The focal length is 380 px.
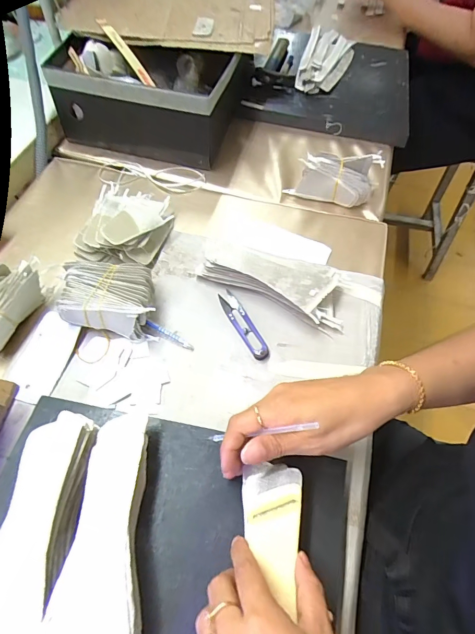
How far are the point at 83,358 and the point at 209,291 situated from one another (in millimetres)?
165

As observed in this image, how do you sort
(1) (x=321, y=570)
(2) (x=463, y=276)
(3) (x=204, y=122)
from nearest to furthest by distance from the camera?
(1) (x=321, y=570) < (3) (x=204, y=122) < (2) (x=463, y=276)

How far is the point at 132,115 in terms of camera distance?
21.34 inches

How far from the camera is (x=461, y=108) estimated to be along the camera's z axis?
0.853m

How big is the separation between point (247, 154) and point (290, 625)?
1.989 ft

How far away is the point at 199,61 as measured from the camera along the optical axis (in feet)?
1.991

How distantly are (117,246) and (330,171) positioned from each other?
311mm

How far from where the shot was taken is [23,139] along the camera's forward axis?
558 millimetres

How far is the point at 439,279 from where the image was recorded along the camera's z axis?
1418mm

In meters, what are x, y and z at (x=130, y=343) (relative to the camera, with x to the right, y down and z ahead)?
(-0.121, 0.031, 0.427)

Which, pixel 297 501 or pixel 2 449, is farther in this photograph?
pixel 2 449

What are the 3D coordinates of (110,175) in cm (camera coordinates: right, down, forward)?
(-19.4, -21.7, 57.5)

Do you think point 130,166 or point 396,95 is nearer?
point 130,166

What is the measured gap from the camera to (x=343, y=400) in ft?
0.951

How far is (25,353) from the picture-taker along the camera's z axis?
0.419 m

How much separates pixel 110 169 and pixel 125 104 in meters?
0.097

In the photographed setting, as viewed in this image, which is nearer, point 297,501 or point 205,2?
point 297,501

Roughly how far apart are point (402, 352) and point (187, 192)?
103.8cm

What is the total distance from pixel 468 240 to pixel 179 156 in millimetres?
1387

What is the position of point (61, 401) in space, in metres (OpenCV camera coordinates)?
(-0.177, 0.085, 0.379)

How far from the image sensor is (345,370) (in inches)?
16.49

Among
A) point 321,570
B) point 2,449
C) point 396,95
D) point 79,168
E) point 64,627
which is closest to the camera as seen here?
point 64,627

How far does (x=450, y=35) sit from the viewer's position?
903 mm
